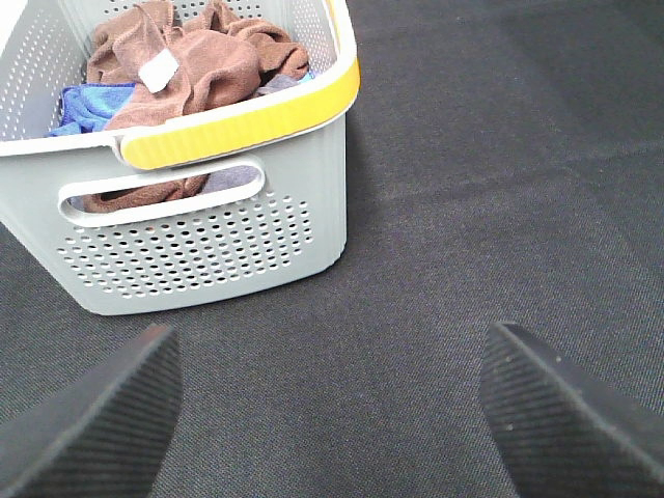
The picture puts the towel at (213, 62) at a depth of forty-nine centimetres.
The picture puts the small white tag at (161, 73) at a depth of forty-four centimetres.
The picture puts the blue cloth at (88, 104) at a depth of forty-seven centimetres.
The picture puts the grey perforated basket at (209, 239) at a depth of thirty-six centimetres.
